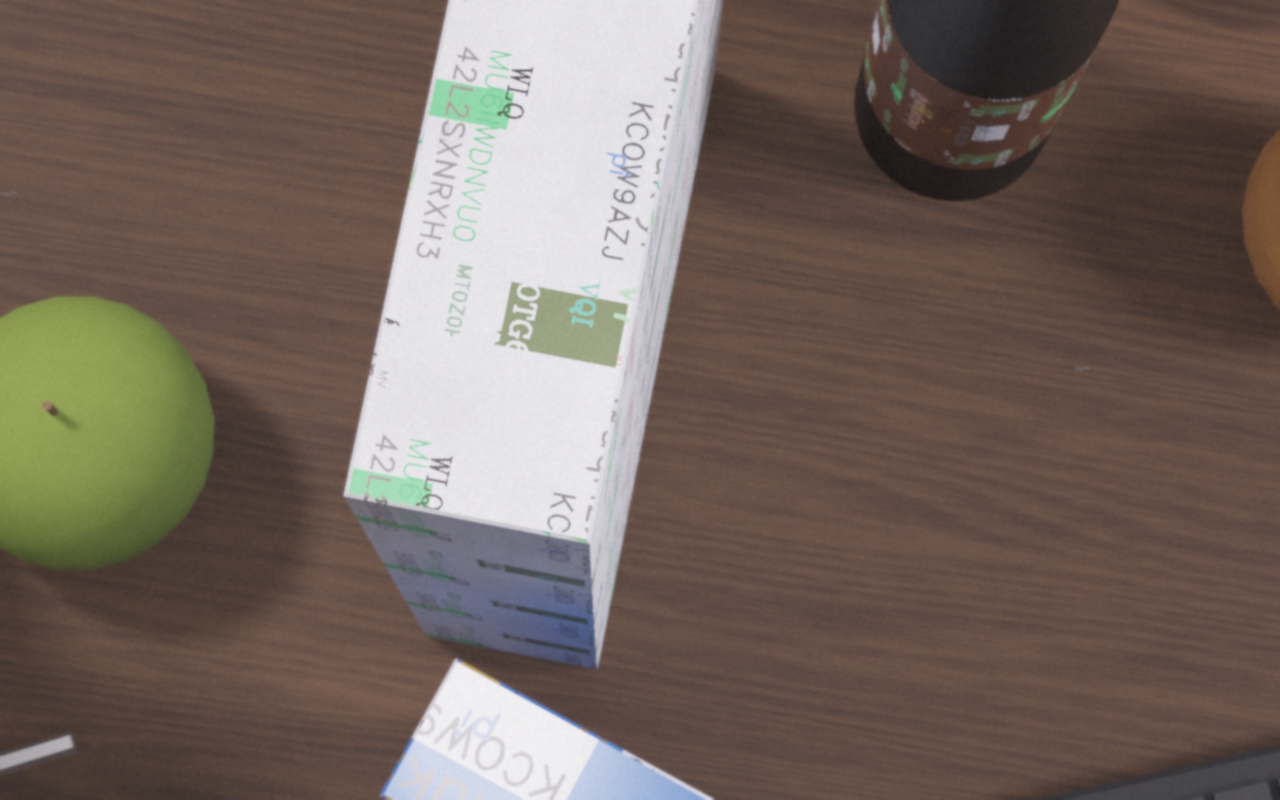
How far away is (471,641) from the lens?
91.9 cm

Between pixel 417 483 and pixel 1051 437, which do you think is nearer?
pixel 417 483

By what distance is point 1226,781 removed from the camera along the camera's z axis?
35.86 inches

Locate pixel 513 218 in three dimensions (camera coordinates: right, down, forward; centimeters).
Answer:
(-2.6, -3.7, 65.4)

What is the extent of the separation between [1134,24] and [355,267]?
24.7cm

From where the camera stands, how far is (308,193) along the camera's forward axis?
95.3cm

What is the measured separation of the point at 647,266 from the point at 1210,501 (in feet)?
1.053

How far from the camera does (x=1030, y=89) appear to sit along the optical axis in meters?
0.833

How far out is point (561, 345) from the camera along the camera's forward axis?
0.650 m

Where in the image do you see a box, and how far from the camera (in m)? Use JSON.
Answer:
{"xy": [530, 313], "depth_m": 0.651}

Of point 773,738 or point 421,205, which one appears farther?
point 773,738

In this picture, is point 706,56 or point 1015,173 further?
point 1015,173

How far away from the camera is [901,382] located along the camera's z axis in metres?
0.944

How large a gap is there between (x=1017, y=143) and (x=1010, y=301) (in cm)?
7.0

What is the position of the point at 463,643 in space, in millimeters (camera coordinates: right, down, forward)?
(-52, 71, 930)

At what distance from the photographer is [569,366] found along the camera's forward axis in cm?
64.9

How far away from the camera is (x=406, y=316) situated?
65.0cm

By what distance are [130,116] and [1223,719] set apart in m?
0.372
